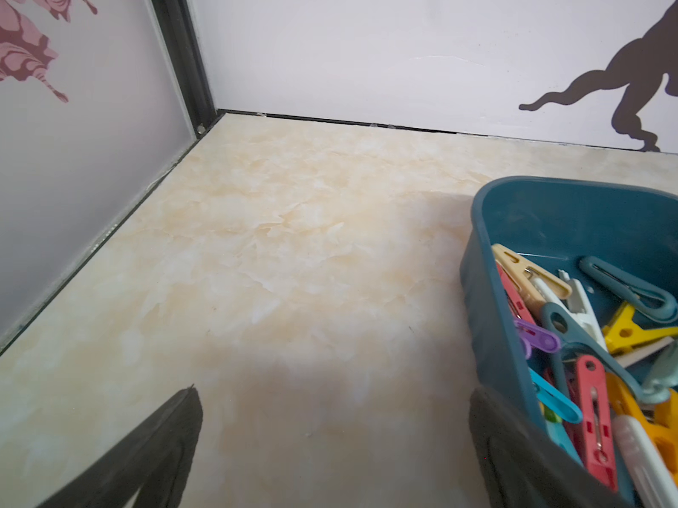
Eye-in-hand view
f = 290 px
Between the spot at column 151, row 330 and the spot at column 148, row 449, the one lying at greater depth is the spot at column 151, row 330.
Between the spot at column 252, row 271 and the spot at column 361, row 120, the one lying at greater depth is the spot at column 361, row 120.
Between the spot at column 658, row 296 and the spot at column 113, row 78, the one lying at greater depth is the spot at column 113, row 78.
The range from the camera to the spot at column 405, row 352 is 0.181 metres.
